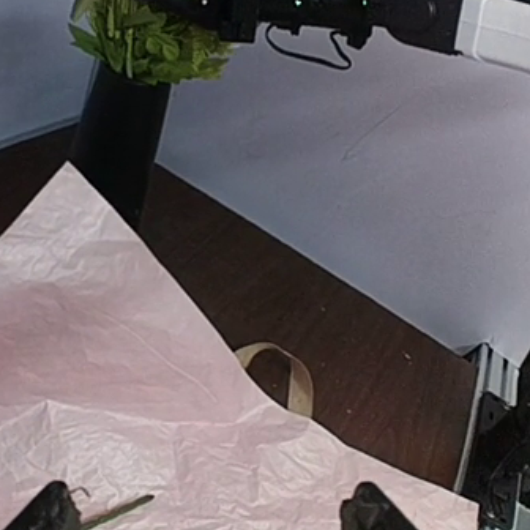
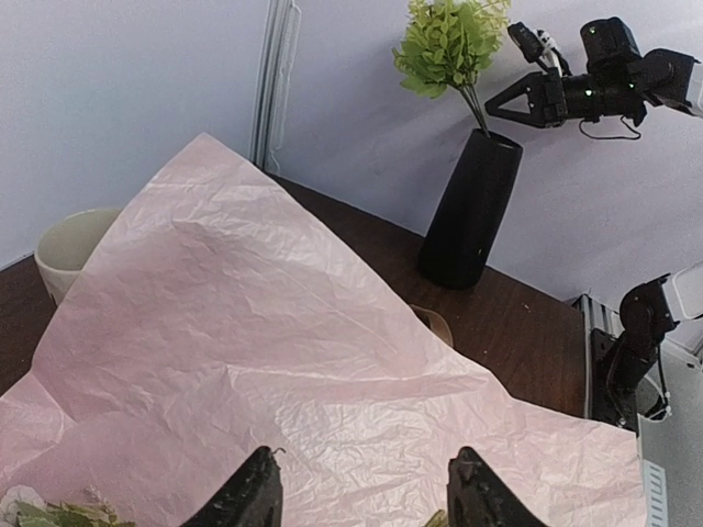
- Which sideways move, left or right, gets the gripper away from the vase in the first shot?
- Right.
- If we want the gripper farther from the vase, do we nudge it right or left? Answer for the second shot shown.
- Left.
